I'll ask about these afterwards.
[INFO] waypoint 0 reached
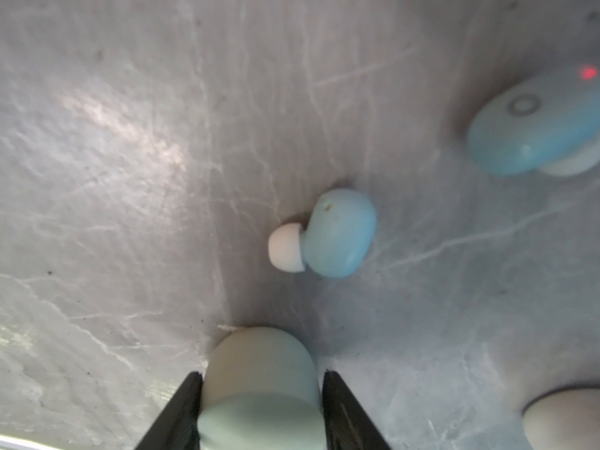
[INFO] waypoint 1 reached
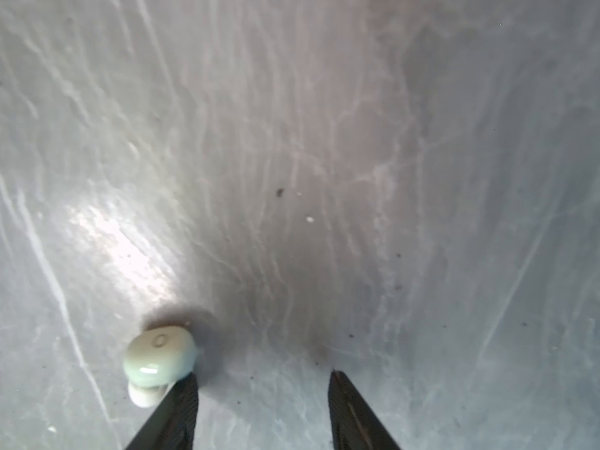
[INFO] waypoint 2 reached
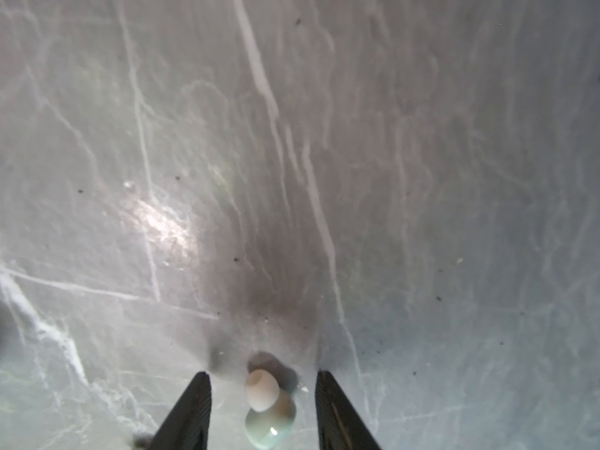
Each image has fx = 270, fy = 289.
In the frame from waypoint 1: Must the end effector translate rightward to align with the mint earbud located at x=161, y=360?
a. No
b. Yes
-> a.
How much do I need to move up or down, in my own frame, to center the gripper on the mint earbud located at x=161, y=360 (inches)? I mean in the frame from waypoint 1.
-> Up: 0.7 inches.
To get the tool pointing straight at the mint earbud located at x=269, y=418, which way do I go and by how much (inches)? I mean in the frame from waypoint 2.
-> Right: 0.1 inches; down: 0.4 inches.
